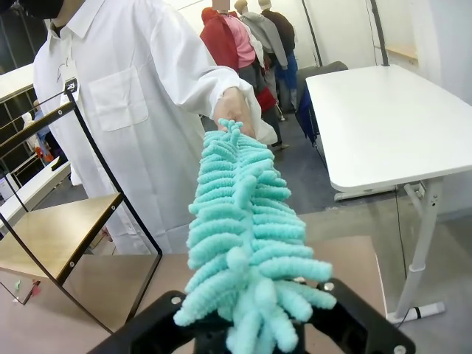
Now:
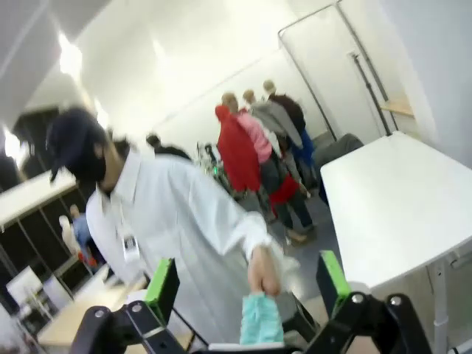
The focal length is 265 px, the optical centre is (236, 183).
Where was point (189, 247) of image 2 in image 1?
[139, 96]
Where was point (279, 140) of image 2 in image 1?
[264, 53]
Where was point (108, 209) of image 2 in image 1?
[56, 50]
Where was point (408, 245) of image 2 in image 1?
[406, 154]
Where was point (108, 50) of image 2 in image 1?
out of view
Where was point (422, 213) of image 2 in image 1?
[423, 130]
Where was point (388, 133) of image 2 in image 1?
[384, 64]
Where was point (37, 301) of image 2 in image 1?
out of view
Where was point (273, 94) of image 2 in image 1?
[267, 9]
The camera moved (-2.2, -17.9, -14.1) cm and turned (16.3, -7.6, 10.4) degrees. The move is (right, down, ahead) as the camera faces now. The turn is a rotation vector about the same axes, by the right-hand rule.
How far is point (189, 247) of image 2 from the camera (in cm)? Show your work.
Same point in image 1: (139, 96)
Lens distortion: too large to triangulate
Estimated depth ≈ 74.4 cm
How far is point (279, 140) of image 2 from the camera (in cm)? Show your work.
Same point in image 1: (264, 53)
Lens distortion: too large to triangulate
Estimated depth ≈ 316.3 cm
